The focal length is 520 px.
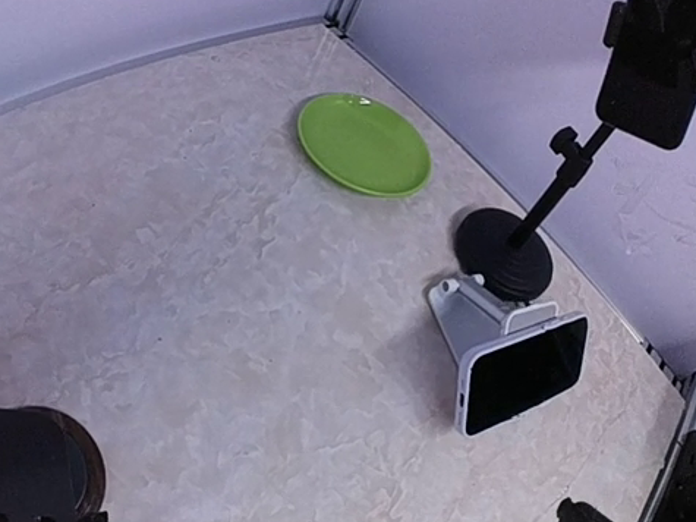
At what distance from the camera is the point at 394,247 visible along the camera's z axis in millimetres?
493

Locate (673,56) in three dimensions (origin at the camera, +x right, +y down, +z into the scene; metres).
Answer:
(0.225, -0.144, 0.292)

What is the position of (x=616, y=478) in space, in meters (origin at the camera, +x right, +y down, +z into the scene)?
(0.270, 0.213, 0.437)

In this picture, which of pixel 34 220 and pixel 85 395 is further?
pixel 34 220

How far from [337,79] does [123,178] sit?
30.6cm

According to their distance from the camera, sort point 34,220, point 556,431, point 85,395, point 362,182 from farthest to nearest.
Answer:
point 362,182 → point 556,431 → point 34,220 → point 85,395

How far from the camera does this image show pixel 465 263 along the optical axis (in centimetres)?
50.8

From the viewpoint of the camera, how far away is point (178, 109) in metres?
0.494

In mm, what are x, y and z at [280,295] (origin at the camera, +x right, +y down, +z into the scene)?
(-55, 28, 417)

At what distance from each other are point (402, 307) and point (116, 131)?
31.5 cm

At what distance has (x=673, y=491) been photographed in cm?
44.1

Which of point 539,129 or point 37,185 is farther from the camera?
point 539,129

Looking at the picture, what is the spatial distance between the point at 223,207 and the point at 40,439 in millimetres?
271

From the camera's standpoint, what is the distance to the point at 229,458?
0.329 m

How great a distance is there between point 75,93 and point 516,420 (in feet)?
1.738

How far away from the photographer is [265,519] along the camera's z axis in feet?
1.029

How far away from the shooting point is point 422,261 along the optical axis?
0.496 m

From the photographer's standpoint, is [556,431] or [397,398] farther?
[556,431]

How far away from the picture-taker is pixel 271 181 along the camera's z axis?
48.3 cm

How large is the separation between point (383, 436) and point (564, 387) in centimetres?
17.2

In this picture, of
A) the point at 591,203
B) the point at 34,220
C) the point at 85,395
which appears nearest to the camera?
the point at 85,395

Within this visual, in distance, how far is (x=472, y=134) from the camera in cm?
70.4

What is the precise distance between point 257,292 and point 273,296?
0.53 inches
